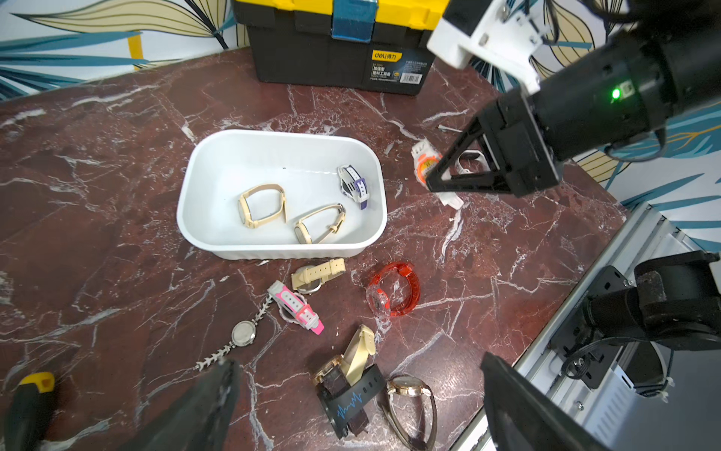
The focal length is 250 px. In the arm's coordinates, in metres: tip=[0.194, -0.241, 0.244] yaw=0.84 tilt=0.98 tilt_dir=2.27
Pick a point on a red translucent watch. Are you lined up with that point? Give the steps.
Red translucent watch: at (379, 299)
Going straight down, the gripper lands at: (321, 368)
Offset right in the picture ≈ 0.067 m
Offset up in the picture ≈ 0.071 m
Picture right, in the arm's axes = (cos(yaw), sin(yaw)) = (cos(0.84), sin(0.84)) = (0.667, 0.745)
Picture up, in the arm's axes = (-sin(yaw), cos(yaw)) = (-0.745, 0.667)
Move = offset right × picture right + offset up × picture up = 0.067 × (0.667, 0.745) + 0.071 × (-0.745, 0.667) = (-0.008, 0.097) m
New position = tip + move = (0.194, -0.241) + (-0.008, 0.097) = (0.186, -0.144) m
Distance to move = √((-0.008)² + 0.097²) = 0.097 m
Lined up (within 0.02 m)? 0.097 ≥ 0.02, so no
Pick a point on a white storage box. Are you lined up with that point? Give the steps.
White storage box: at (239, 158)
Going straight down, the gripper lands at: (321, 368)
Offset right in the picture ≈ -0.138 m
Offset up in the picture ≈ 0.253 m
Picture right, in the arm's axes = (cos(yaw), sin(yaw)) = (cos(0.84), sin(0.84)) = (0.667, 0.745)
Picture up, in the arm's axes = (-sin(yaw), cos(yaw)) = (-0.745, 0.667)
Move = offset right × picture right + offset up × picture up = -0.138 × (0.667, 0.745) + 0.253 × (-0.745, 0.667) = (-0.281, 0.066) m
New position = tip + move = (0.194, -0.241) + (-0.281, 0.066) = (-0.087, -0.175) m
Distance to move = √((-0.281)² + 0.066²) = 0.289 m
Lined up (within 0.02 m)? 0.289 ≥ 0.02, so no
